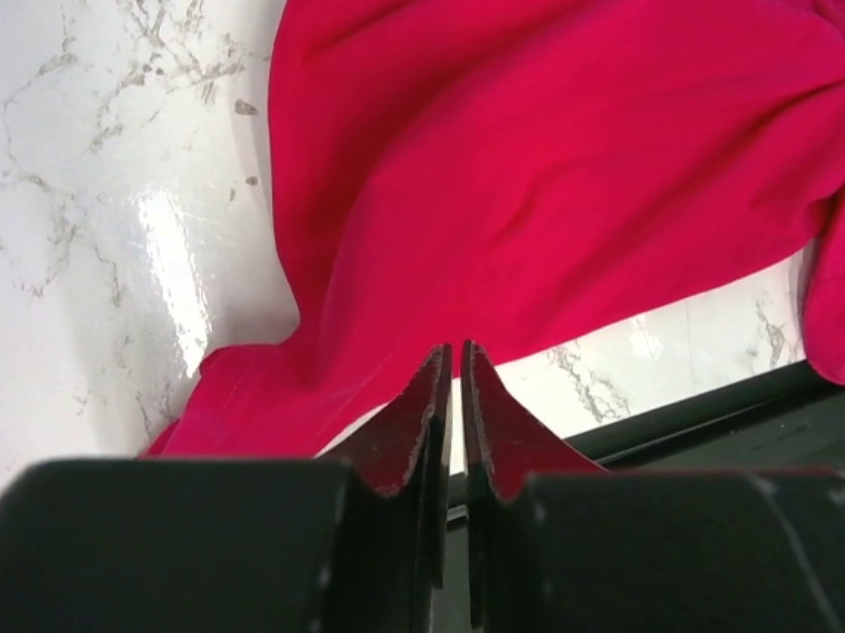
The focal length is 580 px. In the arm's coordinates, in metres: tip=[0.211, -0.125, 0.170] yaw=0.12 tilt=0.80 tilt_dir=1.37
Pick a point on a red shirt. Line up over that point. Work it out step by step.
Red shirt: pixel (571, 150)
Going straight down, the gripper lands at: (377, 295)
Offset right in the image ~ 0.109 m
Offset up in the image ~ 0.067 m
Image right, in the arm's axes = (cos(yaw), sin(yaw)) = (cos(0.12), sin(0.12)) = (0.993, 0.120)
Image up, in the arm's axes = (-sin(yaw), cos(yaw)) = (-0.120, 0.993)
Move = offset right * image right + offset up * image up = 0.109 * (0.993, 0.120) + 0.067 * (-0.120, 0.993) = (0.100, 0.080) m
Target = tip + move = (0.211, -0.125) + (0.100, 0.080) = (0.311, -0.045) m
Distance to move = sqrt(0.100**2 + 0.080**2) = 0.128 m
Lined up already (within 0.02 m)? 0.128 >= 0.02, so no
